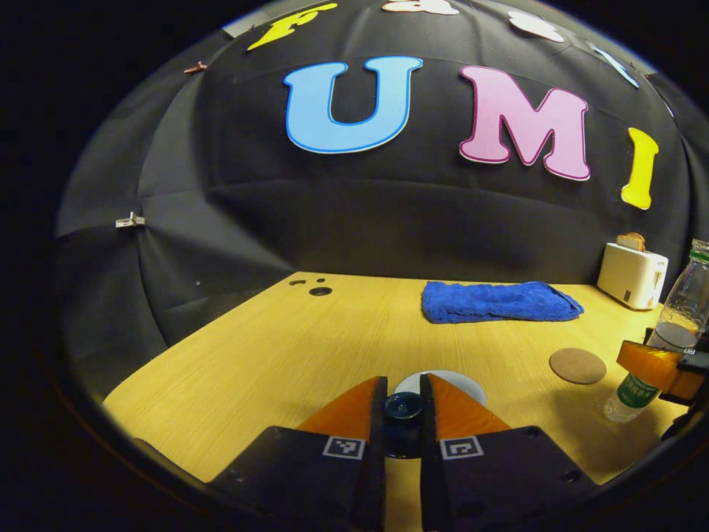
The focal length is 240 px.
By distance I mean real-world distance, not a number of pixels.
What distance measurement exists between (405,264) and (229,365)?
0.464m

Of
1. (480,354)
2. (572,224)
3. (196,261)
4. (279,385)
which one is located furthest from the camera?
(196,261)

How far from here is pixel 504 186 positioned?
0.412m

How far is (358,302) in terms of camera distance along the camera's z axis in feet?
1.594

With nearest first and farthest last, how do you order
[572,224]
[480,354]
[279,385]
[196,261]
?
[279,385] → [480,354] → [572,224] → [196,261]

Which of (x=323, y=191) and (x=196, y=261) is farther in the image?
(x=196, y=261)

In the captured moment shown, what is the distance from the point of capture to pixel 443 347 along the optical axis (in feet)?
0.986

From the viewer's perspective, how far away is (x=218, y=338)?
332 millimetres

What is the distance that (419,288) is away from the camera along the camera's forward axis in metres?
0.540

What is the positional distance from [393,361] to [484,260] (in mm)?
387

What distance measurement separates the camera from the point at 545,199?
39.1 cm

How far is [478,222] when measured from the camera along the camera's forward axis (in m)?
0.472

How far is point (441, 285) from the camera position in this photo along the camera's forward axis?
0.489m

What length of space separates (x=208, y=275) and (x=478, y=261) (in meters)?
0.760

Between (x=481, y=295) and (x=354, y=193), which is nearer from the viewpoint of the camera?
(x=481, y=295)

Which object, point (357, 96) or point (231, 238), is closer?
point (357, 96)

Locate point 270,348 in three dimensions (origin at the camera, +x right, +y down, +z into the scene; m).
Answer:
(-0.129, 0.135, 0.317)

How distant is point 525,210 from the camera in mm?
421

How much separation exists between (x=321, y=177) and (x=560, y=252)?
63.6cm

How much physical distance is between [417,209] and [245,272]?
52.6 cm

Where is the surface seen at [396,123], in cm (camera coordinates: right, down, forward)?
(7.3, -34.3, 41.2)

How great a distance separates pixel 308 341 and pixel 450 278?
1.306 ft

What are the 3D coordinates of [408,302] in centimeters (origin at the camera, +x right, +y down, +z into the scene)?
(10.9, 8.6, 47.1)
